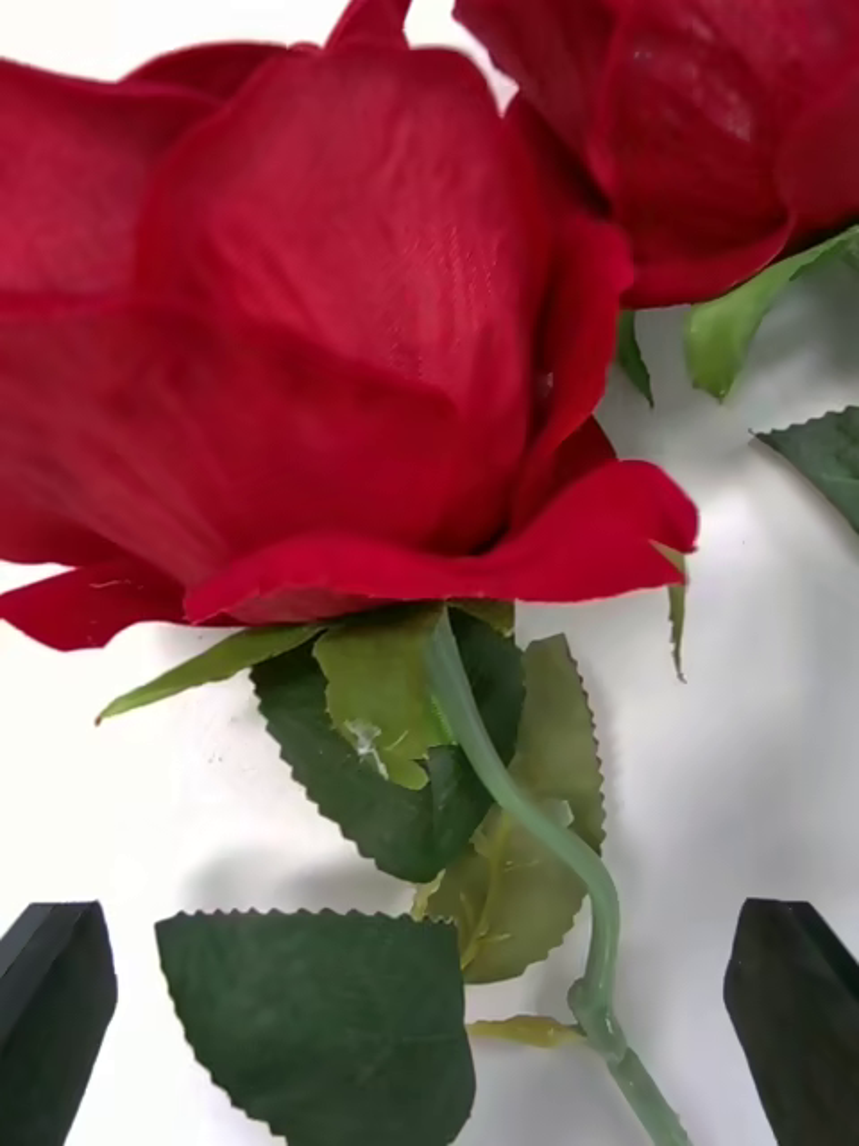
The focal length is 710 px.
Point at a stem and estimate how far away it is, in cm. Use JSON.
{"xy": [591, 1000], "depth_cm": 12.1}
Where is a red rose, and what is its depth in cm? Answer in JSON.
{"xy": [240, 332], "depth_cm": 5.7}
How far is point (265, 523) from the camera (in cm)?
7.1
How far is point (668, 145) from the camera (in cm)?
7.8
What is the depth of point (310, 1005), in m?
0.090
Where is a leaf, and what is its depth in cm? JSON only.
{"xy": [326, 1028], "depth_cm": 9.0}
